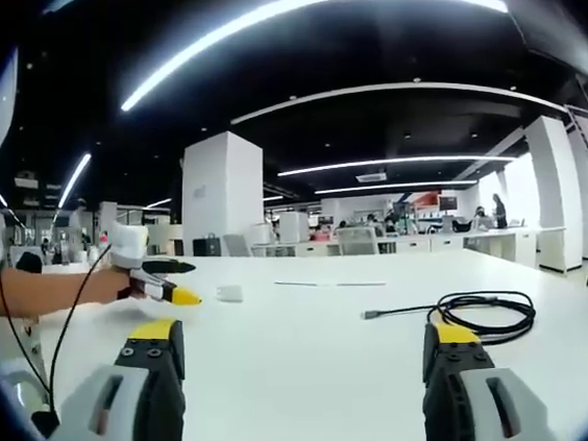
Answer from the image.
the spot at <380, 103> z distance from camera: 283 cm
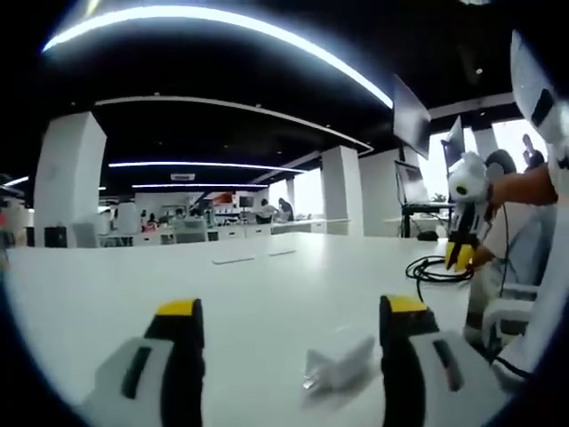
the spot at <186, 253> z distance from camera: 70 cm
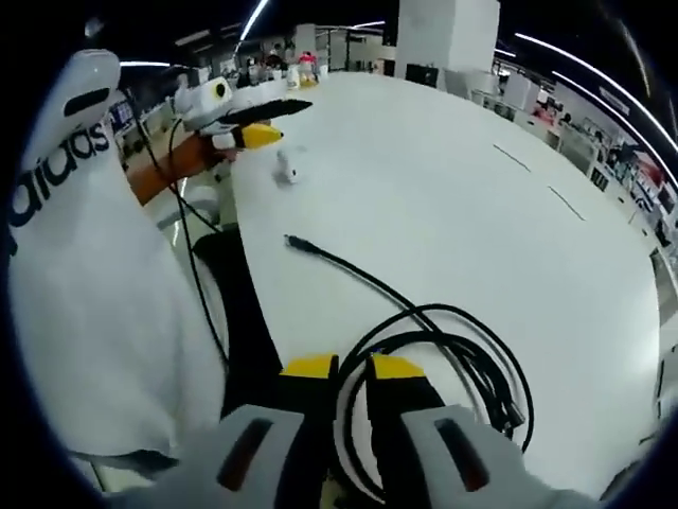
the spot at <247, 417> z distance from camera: 5 cm
